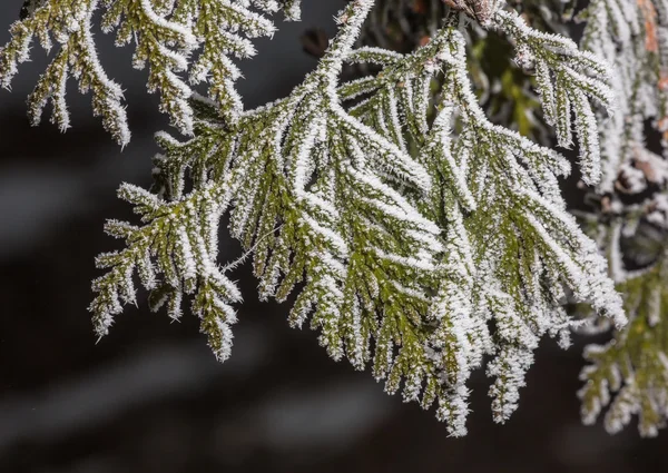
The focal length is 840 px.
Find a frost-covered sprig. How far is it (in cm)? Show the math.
Pixel: (483, 222)
Edge pixels: (420, 51), (513, 409)
Size in the image = √((513 - 420)² + (409 - 51)²) = 370 px
True size ≈ 10.0 cm
Distance from the camera = focal length · true size / size in the image = 840 · 10.0 / 370 = 22.7 cm
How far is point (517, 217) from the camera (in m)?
0.228
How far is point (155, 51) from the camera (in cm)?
20.8
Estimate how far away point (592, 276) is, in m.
0.224
